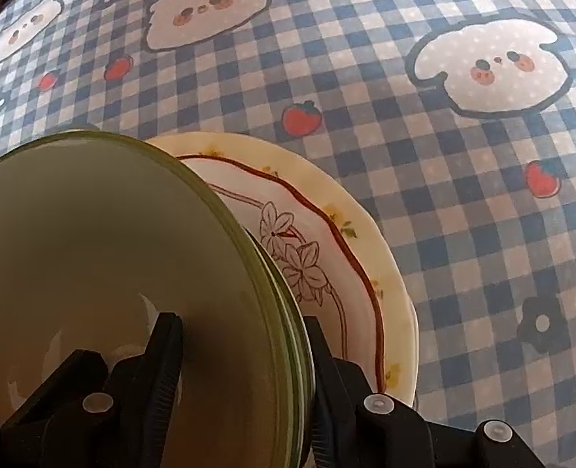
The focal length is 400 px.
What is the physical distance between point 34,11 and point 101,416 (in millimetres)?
453

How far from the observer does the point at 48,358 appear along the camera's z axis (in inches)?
4.66

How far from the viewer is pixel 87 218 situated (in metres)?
0.104

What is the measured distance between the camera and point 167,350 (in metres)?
0.095

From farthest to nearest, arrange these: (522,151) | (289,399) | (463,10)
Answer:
(463,10) → (522,151) → (289,399)

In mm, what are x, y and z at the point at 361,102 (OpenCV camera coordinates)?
(43, -73, 218)

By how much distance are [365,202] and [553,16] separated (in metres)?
0.213

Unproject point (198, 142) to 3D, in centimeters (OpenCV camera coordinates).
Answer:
(-4.0, -4.2, 17.8)

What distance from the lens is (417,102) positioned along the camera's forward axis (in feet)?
0.696

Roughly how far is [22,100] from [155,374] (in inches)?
12.45

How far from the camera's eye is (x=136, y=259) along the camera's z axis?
111 mm

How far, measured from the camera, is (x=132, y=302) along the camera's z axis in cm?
11.7

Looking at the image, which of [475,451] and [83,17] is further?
[83,17]

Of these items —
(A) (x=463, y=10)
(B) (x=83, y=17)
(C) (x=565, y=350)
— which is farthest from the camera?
(B) (x=83, y=17)

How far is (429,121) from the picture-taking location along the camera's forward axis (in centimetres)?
20.7

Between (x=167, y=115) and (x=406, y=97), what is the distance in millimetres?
147

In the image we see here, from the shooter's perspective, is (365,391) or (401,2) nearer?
(365,391)

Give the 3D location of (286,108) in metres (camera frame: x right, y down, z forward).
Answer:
(0.000, -0.072, 0.225)

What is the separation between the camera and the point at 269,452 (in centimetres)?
6.4

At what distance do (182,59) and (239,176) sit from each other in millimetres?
147

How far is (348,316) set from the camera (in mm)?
135

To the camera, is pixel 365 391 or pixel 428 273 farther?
pixel 428 273

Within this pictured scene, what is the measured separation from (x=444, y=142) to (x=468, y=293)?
8.1cm
